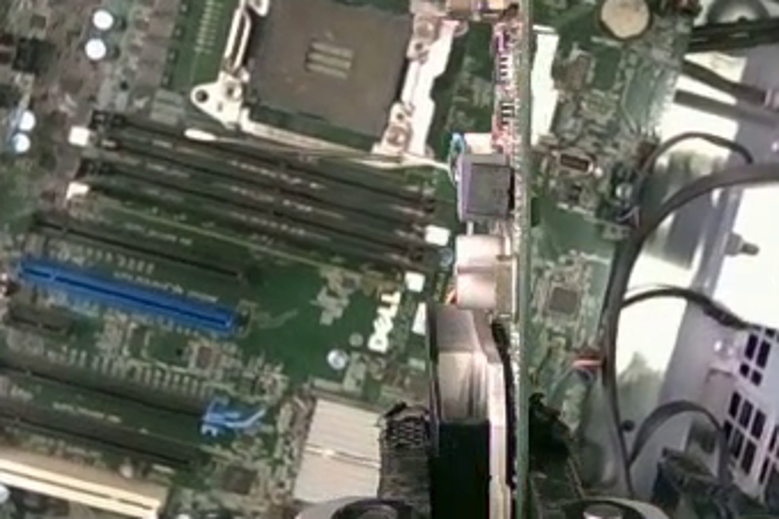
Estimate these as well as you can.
Query: Is the chip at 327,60 to the right of the motherboard at 194,88 or to the left of it, in the image? Answer in JSON.
Result: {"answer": "right"}
Query: Quick check: is the chip more than 15cm wide? Answer in JSON.
Result: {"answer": false}
